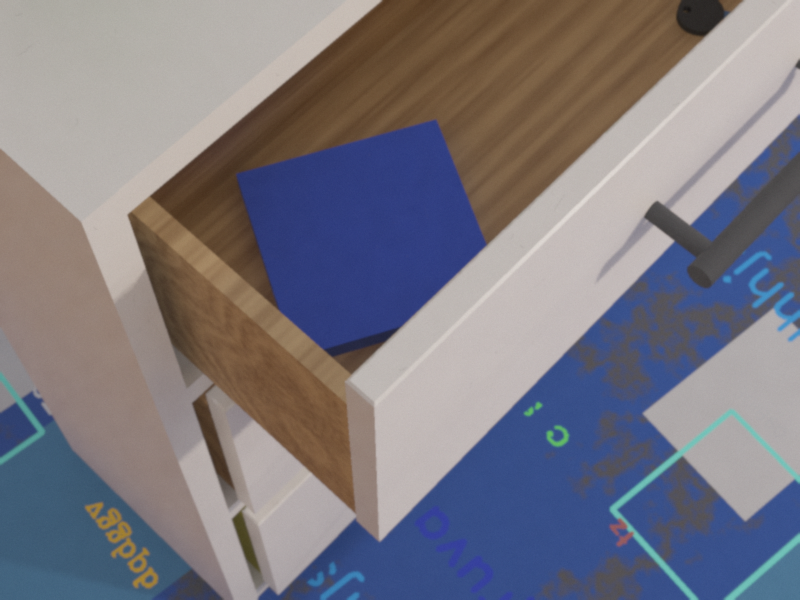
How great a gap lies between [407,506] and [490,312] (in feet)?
0.384

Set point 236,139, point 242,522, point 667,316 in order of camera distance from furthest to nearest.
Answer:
point 667,316 > point 242,522 > point 236,139

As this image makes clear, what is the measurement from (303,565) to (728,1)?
40.4 centimetres

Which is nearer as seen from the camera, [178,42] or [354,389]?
[354,389]

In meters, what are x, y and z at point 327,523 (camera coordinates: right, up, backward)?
(-0.042, -0.128, -0.810)

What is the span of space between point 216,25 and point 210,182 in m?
0.146

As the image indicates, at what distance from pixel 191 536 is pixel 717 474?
33.6cm

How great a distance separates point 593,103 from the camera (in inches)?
24.24

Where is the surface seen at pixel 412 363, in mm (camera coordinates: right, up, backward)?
(4, -19, -415)

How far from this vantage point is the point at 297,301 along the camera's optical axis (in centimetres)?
56.2

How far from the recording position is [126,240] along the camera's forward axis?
1.456ft

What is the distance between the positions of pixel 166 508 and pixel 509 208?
0.271 metres

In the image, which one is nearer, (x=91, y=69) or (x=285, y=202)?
(x=91, y=69)

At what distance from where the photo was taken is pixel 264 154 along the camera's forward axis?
1.981 feet

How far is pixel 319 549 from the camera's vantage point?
32.86 inches

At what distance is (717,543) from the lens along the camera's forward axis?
0.861 meters

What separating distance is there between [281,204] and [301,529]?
25.5 cm

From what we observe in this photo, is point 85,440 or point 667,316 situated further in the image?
point 667,316

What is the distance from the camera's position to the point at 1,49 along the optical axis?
17.49 inches

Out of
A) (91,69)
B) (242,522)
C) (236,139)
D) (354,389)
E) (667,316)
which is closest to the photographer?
(354,389)

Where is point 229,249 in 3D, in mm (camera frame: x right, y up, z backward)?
(-70, 21, -583)

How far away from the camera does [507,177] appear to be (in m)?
0.599

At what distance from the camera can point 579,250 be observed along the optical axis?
474mm
